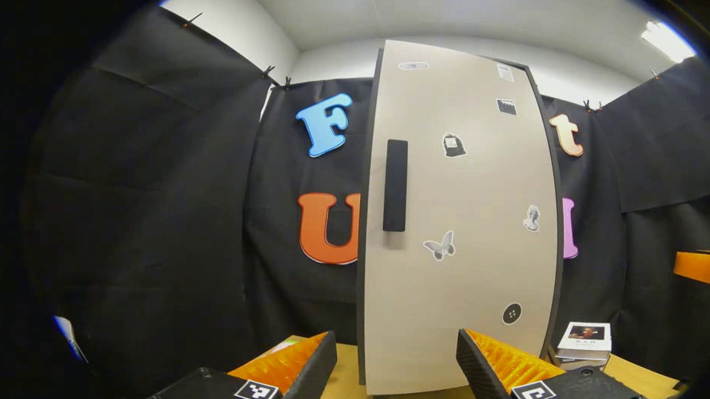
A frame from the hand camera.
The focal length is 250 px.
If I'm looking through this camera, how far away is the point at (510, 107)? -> ~33.5 centimetres
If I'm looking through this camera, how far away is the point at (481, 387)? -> ~6.8 centimetres
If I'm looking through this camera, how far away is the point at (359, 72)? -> ~134.6 centimetres
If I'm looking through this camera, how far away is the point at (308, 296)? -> ~83.1 centimetres
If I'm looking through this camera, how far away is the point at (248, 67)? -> ~84.9 centimetres
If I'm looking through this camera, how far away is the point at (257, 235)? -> ~90.9 centimetres
